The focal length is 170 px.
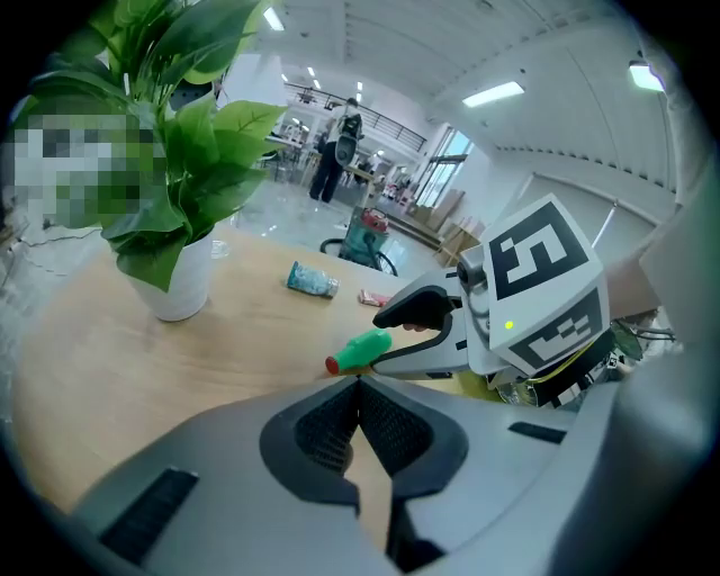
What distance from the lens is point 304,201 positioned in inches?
89.82

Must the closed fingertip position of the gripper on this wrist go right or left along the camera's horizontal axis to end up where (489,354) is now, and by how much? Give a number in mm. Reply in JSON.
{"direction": "right", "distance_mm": 80}

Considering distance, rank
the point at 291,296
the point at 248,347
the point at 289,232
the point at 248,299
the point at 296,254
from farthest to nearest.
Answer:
the point at 289,232
the point at 296,254
the point at 291,296
the point at 248,299
the point at 248,347

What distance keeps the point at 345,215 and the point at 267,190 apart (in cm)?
125.4

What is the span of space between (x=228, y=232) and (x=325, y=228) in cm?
158.2

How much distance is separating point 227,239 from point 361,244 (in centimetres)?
113.3

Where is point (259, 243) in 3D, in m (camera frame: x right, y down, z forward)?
(-0.200, -0.095, 0.312)

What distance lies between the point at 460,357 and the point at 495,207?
4.046 metres

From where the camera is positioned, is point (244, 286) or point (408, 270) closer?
point (244, 286)

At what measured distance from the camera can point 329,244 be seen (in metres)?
1.504

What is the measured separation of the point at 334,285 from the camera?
27.2 centimetres

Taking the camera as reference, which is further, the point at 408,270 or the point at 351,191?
the point at 351,191

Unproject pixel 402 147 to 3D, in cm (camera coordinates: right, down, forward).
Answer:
(167.0, -532.7, 513.5)

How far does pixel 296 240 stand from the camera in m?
1.340

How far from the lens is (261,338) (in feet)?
0.590

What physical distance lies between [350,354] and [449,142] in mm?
7756

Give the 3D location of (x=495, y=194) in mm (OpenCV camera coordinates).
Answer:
(2843, -1985, 2643)

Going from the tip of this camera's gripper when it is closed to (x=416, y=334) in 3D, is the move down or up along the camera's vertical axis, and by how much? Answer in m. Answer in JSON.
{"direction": "down", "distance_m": 0.031}

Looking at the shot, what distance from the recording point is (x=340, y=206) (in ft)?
9.528

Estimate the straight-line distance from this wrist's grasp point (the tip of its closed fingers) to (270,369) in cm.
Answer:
11.5

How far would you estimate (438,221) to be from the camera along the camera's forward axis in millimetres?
3952

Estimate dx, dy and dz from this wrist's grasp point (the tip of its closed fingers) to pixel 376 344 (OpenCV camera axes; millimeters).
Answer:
(15, 15, 95)

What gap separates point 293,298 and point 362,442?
0.678 feet

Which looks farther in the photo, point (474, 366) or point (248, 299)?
point (248, 299)

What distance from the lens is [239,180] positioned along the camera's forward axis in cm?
12.2

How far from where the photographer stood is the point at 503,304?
7.5 cm

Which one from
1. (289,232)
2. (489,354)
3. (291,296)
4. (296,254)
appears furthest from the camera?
(289,232)
